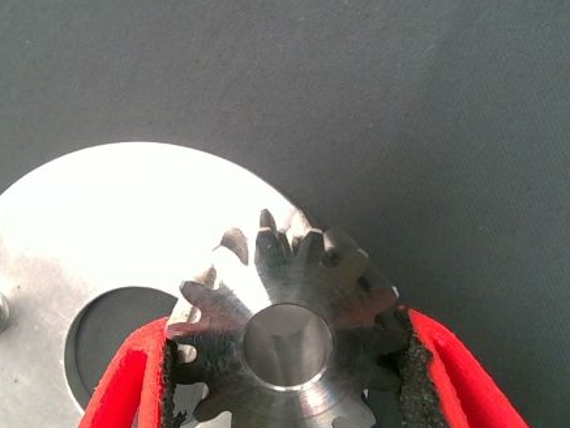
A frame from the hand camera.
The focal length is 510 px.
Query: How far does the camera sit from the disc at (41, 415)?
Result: 15.3 cm
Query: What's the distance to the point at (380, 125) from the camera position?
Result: 14.7 cm
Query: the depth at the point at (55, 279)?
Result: 14.9 cm
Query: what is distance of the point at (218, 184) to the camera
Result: 14.5 cm
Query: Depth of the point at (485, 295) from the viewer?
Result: 15.0 cm
